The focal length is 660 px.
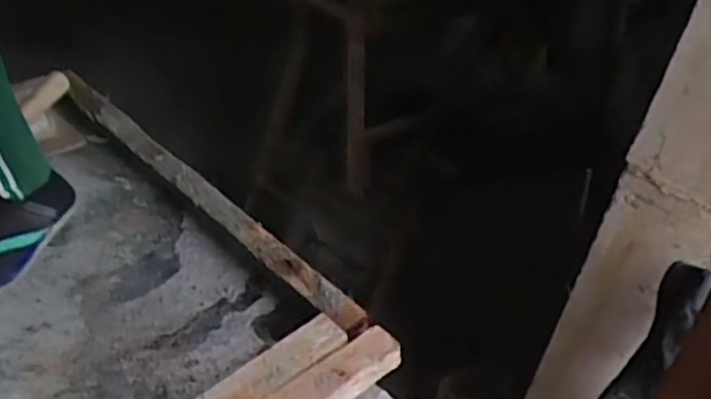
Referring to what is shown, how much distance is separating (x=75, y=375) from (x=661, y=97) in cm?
101.3

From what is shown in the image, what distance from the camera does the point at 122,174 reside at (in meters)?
1.103

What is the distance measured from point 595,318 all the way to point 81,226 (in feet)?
3.342

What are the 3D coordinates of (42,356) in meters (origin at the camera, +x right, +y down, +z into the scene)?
(-0.396, 0.199, 0.832)

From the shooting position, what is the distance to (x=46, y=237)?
982 millimetres

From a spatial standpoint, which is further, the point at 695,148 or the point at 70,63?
the point at 70,63

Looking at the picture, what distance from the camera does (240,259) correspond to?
95.5 centimetres

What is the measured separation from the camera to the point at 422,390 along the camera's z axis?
2.114 meters

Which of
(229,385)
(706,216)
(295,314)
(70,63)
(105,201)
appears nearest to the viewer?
(229,385)

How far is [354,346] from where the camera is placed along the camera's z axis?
2.718 feet

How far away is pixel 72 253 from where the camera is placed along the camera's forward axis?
979 millimetres

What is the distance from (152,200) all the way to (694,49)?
0.910m

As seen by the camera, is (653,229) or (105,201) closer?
(105,201)

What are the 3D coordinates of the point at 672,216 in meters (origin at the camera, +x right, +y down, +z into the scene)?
(0.582, 0.031, 1.207)

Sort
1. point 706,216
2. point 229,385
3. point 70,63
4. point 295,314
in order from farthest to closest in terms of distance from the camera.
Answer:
point 70,63 → point 706,216 → point 295,314 → point 229,385

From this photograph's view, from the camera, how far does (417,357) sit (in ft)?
6.652

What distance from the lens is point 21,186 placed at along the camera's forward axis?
911mm

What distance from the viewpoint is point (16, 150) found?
0.897 metres

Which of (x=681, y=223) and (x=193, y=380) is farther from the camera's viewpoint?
(x=681, y=223)

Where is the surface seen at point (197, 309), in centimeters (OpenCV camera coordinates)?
(-21.7, 15.1, 90.2)

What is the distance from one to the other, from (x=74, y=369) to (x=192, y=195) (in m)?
0.311

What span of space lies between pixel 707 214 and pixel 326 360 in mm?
768
